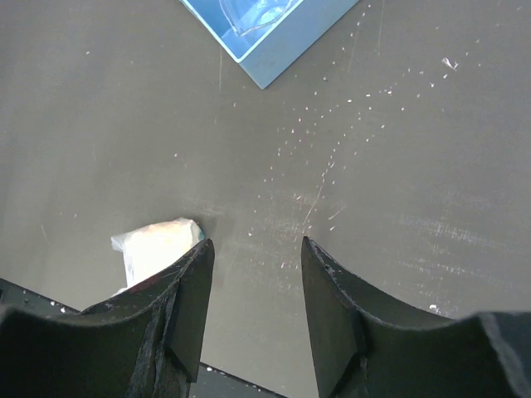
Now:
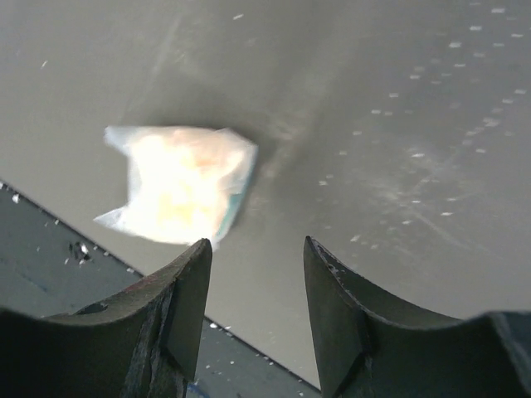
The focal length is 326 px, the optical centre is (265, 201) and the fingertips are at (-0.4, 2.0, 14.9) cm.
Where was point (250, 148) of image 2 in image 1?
[195, 223]
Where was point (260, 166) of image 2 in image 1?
[209, 235]
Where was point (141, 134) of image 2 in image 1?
[130, 234]
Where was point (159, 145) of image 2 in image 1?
[141, 236]
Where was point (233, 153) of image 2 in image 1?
[185, 228]
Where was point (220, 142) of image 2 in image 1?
[176, 225]
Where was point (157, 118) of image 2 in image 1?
[140, 224]
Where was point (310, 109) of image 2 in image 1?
[228, 192]
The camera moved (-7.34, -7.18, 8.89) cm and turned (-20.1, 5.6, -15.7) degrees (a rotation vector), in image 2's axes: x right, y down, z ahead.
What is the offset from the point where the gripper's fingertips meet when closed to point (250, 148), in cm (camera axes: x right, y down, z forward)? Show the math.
Match in image 1: (195, 223)
Lens distortion: small
Without the rotation = (195, 223) rotated by (20.1, -5.6, 15.7) degrees = (169, 80)
Shift in x = 169 - 250 = -81 px
Pixels from centre = 169 - 265 = -96 px
Depth = (focal length * move right - pixels from centre * move ahead) / shift = (326 * (-7.34) - (-96) * 8.89) / (-81) = (-2392.84 - (-853.44)) / (-81) = -1539.4 / (-81) = 19.0 cm
Right of the camera = (x - centre x) * depth / focal length = (250 - 265) * 19.0 / 326 = -0.9 cm
Down from the camera = (y - centre y) * depth / focal length = (148 - 201) * 19.0 / 326 = -3.1 cm
From the fingertips = (right, down, depth) - fingertips = (-0.9, -3.1, 19.0) - (-0.4, 2.0, 14.9) = (-0.5, -5.1, 4.1) cm
Between the fingers? no
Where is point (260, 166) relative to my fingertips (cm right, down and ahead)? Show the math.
Match in image 1: (209, 235)
Lens distortion: small
Without the rotation = (209, 235) rotated by (20.1, -5.6, 15.7) degrees = (182, 97)
Shift in x = 182 - 260 = -78 px
Pixels from centre = 182 - 265 = -83 px
Depth = (focal length * move right - pixels from centre * move ahead) / shift = (326 * (-7.34) - (-83) * 8.89) / (-78) = (-2392.84 - (-737.87)) / (-78) = -1654.97 / (-78) = 21.2 cm
Right of the camera = (x - centre x) * depth / focal length = (260 - 265) * 21.2 / 326 = -0.3 cm
Down from the camera = (y - centre y) * depth / focal length = (166 - 201) * 21.2 / 326 = -2.3 cm
From the fingertips = (right, down, depth) - fingertips = (-0.3, -2.3, 21.2) - (-0.4, 2.0, 14.9) = (0.1, -4.3, 6.3) cm
Between the fingers? no
